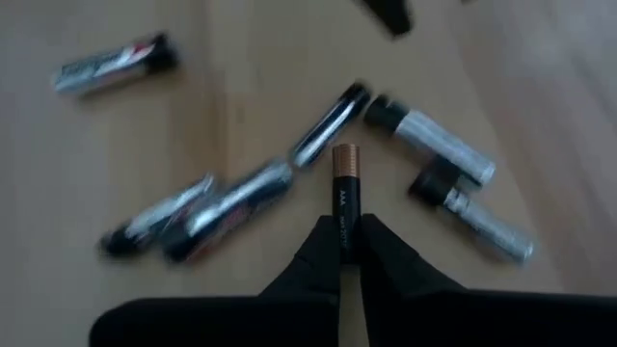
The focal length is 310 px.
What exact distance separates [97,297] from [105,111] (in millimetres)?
72

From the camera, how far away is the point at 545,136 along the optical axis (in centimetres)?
11.8

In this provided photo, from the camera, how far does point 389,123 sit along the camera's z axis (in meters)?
0.11

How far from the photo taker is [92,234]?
0.358 feet

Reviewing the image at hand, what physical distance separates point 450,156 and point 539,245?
4.1 centimetres

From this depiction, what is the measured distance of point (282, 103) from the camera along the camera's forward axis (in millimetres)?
126

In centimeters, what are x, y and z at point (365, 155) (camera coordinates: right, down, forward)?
(2.0, -0.7, 11.7)

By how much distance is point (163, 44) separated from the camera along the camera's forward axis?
12.7 centimetres

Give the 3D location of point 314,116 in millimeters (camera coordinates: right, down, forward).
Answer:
(1, -23, 124)

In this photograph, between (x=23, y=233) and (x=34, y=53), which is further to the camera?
(x=34, y=53)

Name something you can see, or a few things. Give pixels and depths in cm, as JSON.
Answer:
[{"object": "copper-topped AAA battery", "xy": [346, 198], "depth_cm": 10.4}]

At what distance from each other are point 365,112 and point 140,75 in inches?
3.75

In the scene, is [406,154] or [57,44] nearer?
[406,154]

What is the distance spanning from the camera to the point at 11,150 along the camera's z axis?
0.400ft

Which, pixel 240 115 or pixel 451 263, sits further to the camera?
pixel 240 115

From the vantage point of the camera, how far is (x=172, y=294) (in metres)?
0.10

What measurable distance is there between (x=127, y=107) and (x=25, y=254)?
6.3 centimetres

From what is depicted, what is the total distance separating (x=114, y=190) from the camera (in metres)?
0.12
